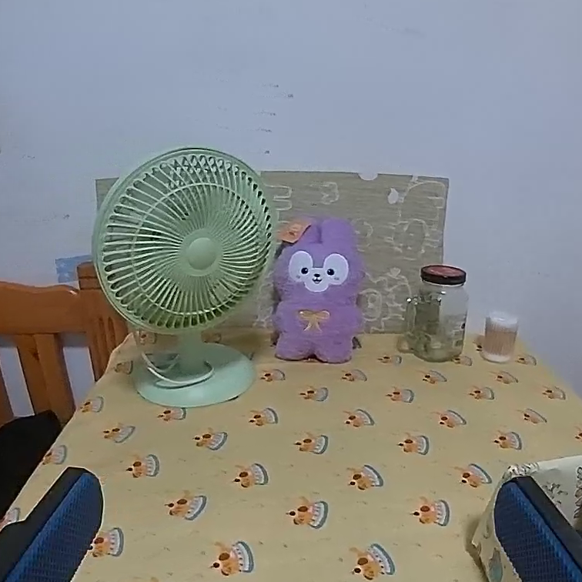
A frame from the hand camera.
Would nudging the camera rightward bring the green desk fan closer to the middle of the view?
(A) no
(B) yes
(A) no
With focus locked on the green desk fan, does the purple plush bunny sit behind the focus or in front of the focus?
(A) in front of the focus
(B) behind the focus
(B) behind the focus
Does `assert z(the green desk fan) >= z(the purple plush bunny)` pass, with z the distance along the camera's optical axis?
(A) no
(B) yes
(A) no
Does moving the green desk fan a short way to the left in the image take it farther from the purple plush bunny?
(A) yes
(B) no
(A) yes
